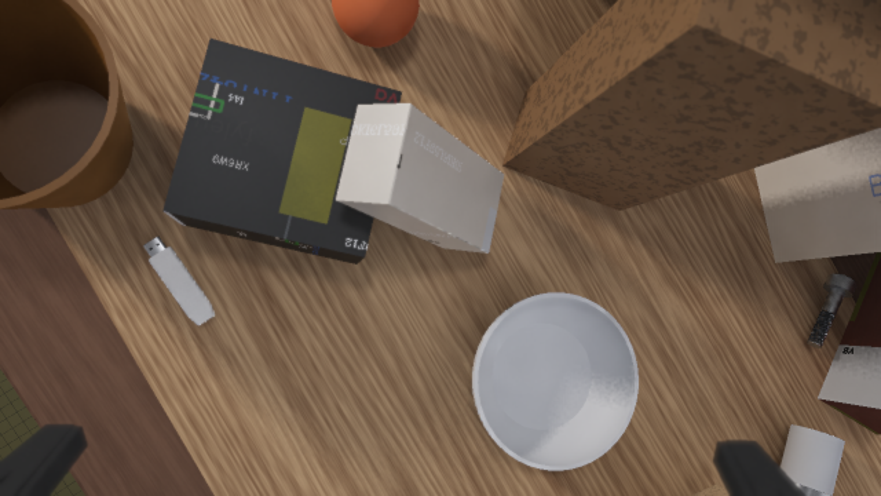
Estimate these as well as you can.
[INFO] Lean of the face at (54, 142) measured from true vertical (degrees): 90°
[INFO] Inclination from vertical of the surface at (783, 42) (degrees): 90°
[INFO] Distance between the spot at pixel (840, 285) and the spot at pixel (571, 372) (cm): 16.4 cm
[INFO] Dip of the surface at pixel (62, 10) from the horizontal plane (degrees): 79°
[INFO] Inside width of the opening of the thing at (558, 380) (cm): 8.1 cm
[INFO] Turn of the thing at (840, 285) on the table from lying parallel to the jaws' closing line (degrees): 61°
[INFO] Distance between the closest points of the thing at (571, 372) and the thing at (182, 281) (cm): 12.3 cm
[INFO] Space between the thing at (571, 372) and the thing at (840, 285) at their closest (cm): 11.6 cm
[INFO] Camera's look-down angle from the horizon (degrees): 77°
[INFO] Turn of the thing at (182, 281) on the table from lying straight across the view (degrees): 55°
